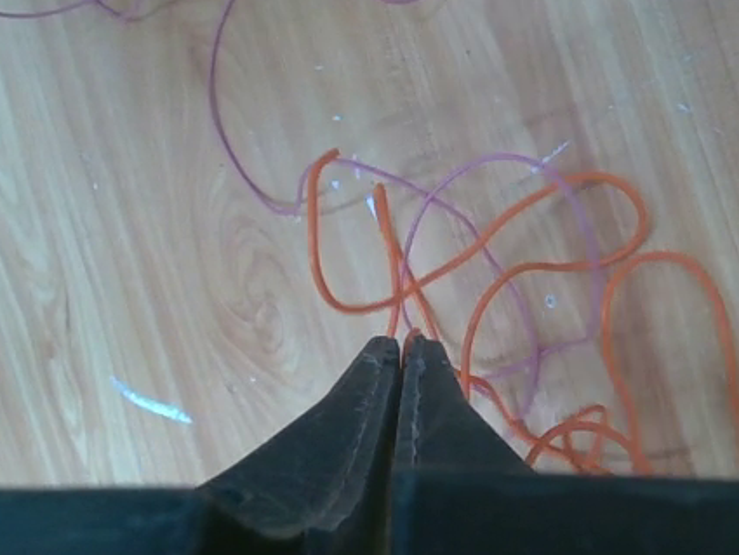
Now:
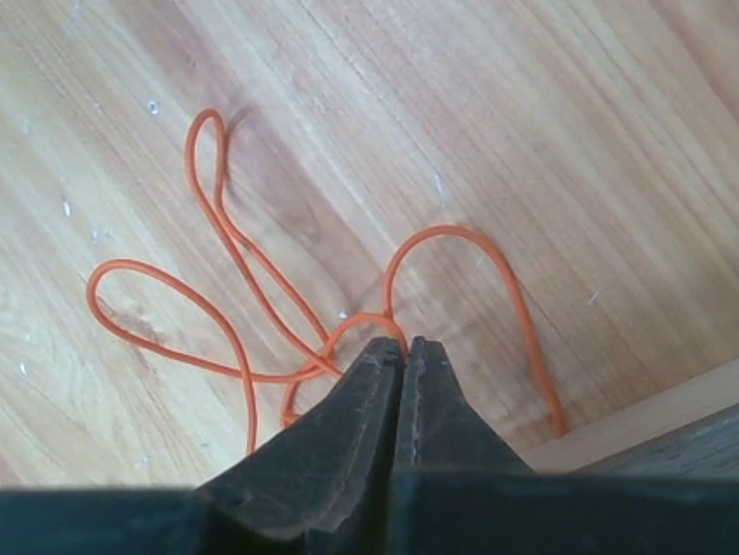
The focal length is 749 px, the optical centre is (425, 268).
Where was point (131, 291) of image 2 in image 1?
hidden
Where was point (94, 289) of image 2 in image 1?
hidden
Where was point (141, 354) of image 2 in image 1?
hidden
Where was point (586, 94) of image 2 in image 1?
out of view
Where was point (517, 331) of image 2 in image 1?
out of view
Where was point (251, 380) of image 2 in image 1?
out of view
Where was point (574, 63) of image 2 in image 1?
out of view
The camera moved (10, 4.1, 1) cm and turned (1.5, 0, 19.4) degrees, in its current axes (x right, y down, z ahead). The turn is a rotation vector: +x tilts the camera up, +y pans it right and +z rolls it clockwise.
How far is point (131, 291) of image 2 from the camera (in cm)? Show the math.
Match in image 1: hidden, so can't triangulate
Depth ≈ 19.9 cm
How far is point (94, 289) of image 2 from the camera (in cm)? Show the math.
Match in image 1: hidden, so can't triangulate
Depth ≈ 20.2 cm
